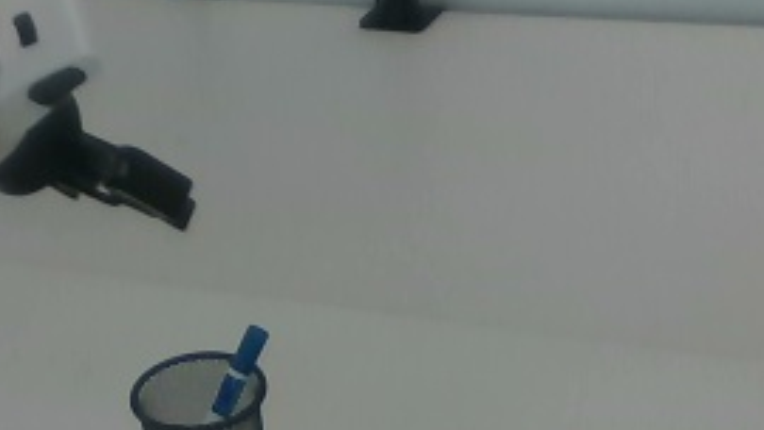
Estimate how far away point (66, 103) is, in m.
0.999
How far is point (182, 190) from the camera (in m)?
1.039
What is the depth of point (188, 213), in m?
1.082
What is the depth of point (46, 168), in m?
0.996
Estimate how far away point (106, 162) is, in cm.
101.3
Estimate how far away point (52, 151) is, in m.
0.992
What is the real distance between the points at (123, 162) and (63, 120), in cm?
4.3
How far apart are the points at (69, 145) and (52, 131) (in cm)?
1.8
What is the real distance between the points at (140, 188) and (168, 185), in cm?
3.6
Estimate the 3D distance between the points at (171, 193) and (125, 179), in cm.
4.6
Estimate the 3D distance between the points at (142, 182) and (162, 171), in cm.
1.7
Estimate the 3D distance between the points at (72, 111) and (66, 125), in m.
0.012
